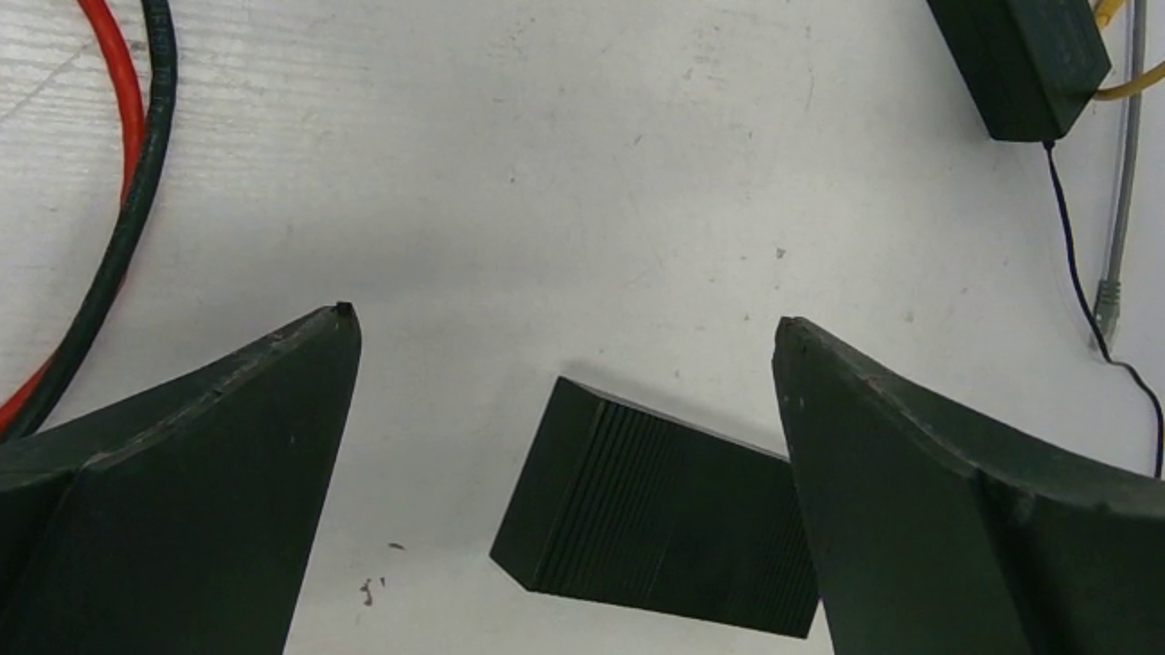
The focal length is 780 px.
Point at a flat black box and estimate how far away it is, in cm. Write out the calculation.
Pixel: (648, 520)
Opposite edges: (643, 608), (706, 432)
Span in pixels = sqrt((706 - 643)**2 + (608 - 432)**2) = 187 px
Real span ~ 6.4 cm
Distance = focal length * real span / span in pixels = 780 * 6.4 / 187 = 26.7 cm
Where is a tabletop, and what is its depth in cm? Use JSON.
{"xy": [426, 123], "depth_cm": 24.4}
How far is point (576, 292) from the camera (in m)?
0.277
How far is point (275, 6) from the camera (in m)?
0.219
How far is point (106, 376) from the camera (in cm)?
20.5
